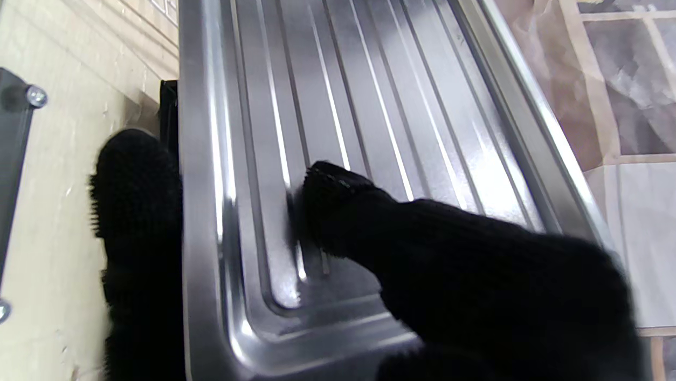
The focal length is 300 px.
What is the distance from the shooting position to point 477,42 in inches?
7.14

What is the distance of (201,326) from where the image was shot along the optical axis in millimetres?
76

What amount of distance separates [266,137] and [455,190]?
0.300ft

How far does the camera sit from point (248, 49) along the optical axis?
13.5 cm

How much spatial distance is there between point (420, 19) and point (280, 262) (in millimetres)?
172

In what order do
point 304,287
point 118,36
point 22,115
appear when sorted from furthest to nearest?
point 118,36, point 22,115, point 304,287

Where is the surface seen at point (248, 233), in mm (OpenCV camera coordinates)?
(-31, 15, 101)

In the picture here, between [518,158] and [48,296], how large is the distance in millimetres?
279

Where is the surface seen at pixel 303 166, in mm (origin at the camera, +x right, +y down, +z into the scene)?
(-14, -10, 122)

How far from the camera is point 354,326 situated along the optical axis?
0.10 metres

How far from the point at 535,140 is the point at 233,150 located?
0.495ft

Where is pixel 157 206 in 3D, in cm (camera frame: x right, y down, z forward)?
(-4.7, 0.4, 7.4)

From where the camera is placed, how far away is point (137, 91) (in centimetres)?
25.7

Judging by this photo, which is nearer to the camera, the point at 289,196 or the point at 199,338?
the point at 199,338

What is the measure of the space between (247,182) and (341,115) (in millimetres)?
58

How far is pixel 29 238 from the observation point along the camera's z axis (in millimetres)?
157

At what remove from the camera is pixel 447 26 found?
18.8 cm

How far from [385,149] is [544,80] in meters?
0.57

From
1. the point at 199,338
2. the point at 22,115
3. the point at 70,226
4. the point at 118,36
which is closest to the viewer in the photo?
the point at 199,338

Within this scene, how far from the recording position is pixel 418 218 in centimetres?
7.2

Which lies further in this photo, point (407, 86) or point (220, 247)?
point (407, 86)

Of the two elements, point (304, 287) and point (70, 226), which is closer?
point (304, 287)

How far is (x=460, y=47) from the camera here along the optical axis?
0.600 ft
